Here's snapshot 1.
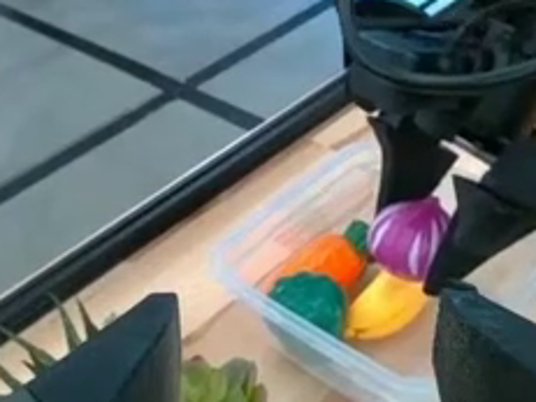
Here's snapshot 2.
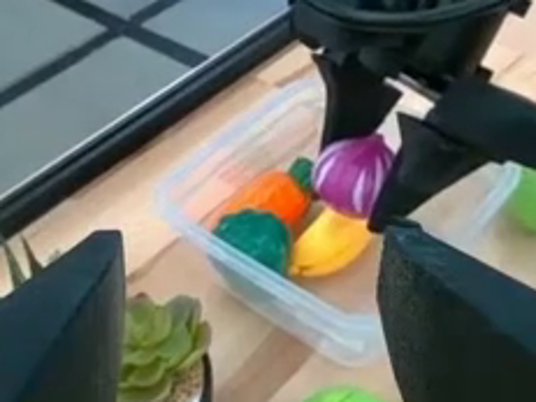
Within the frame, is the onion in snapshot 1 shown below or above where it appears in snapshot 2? below
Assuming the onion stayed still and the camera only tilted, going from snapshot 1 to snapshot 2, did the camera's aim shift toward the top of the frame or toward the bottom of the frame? toward the bottom of the frame
